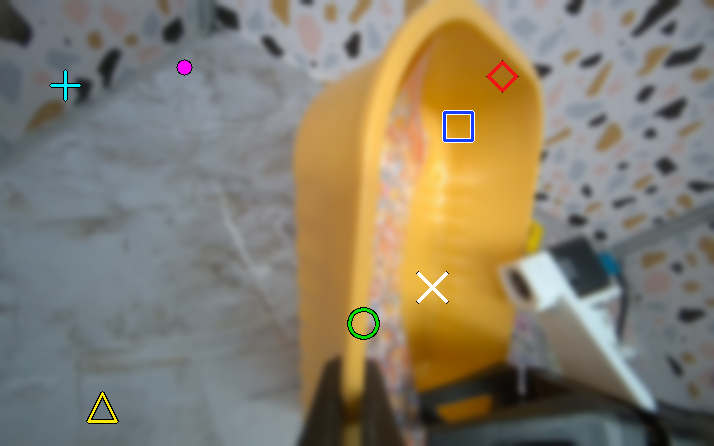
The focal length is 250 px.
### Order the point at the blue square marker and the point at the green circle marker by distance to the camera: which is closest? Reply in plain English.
The point at the green circle marker, by the look of it.

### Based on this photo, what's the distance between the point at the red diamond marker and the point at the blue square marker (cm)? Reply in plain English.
I'd say 4.3 cm.

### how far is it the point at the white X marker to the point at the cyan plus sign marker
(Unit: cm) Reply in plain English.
Approximately 48.4 cm.

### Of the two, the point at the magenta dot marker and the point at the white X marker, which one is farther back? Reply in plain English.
The point at the magenta dot marker is further.

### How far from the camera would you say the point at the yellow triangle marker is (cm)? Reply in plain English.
I'd say 18.4 cm.

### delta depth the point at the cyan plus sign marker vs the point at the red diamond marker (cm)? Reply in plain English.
by 17.6 cm

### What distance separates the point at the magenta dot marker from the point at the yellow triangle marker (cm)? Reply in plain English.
Around 42.5 cm, point to point.

